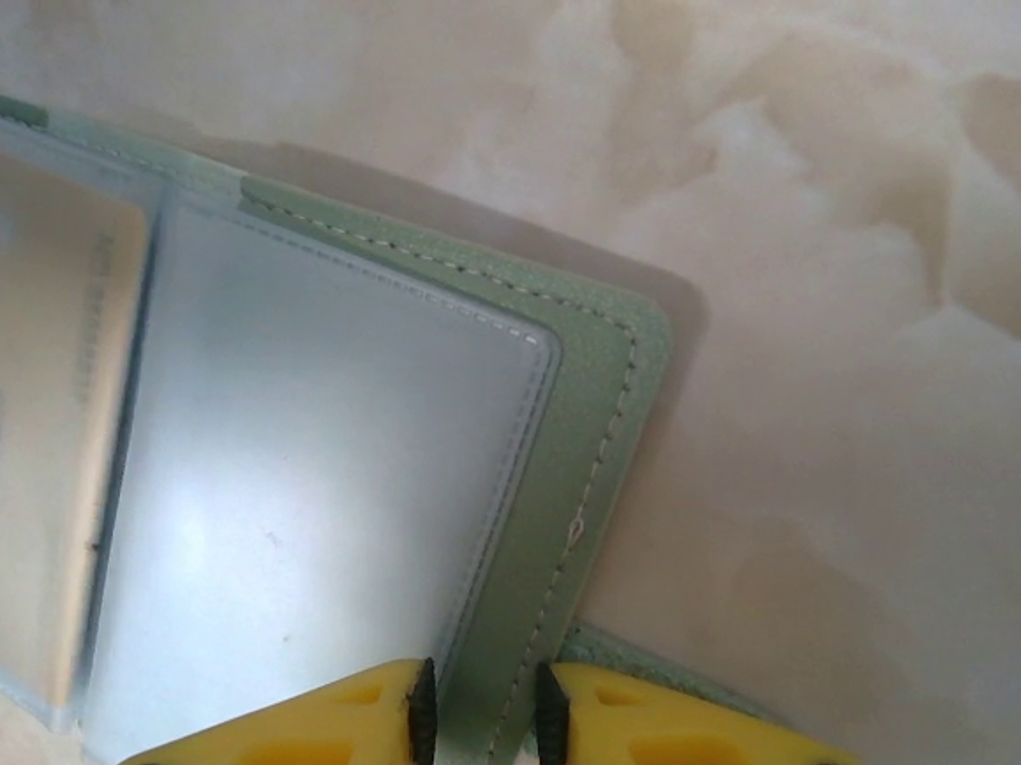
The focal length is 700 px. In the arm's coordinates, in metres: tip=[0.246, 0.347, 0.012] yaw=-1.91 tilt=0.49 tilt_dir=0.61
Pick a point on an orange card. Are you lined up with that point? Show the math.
Orange card: at (11, 459)
Spot straight below the gripper: (492, 691)
Error right in the picture ≈ -0.083 m
Error up in the picture ≈ 0.027 m
Picture right, in the arm's axes = (cos(yaw), sin(yaw)) = (cos(-1.91), sin(-1.91)) = (-0.333, -0.943)
Picture up, in the arm's axes = (-sin(yaw), cos(yaw)) = (0.943, -0.333)
Move = error right × picture right + error up × picture up = -0.083 × (-0.333, -0.943) + 0.027 × (0.943, -0.333) = (0.053, 0.069) m
Goal = tip + move = (0.246, 0.347) + (0.053, 0.069) = (0.299, 0.416) m
Length of the move = √(0.053² + 0.069²) = 0.087 m
Lined up (within 0.02 m)? 0.087 ≥ 0.02, so no
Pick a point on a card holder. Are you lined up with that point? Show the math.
Card holder: at (611, 406)
Spot straight below the gripper: (492, 691)
Error right in the picture ≈ 0.015 m
Error up in the picture ≈ 0.039 m
Picture right, in the arm's axes = (cos(yaw), sin(yaw)) = (cos(-1.91), sin(-1.91)) = (-0.333, -0.943)
Picture up, in the arm's axes = (-sin(yaw), cos(yaw)) = (0.943, -0.333)
Move = error right × picture right + error up × picture up = 0.015 × (-0.333, -0.943) + 0.039 × (0.943, -0.333) = (0.032, -0.027) m
Goal = tip + move = (0.246, 0.347) + (0.032, -0.027) = (0.278, 0.320) m
Length of the move = √(0.032² + (-0.027)²) = 0.042 m
Lined up (within 0.02 m)? 0.042 ≥ 0.02, so no
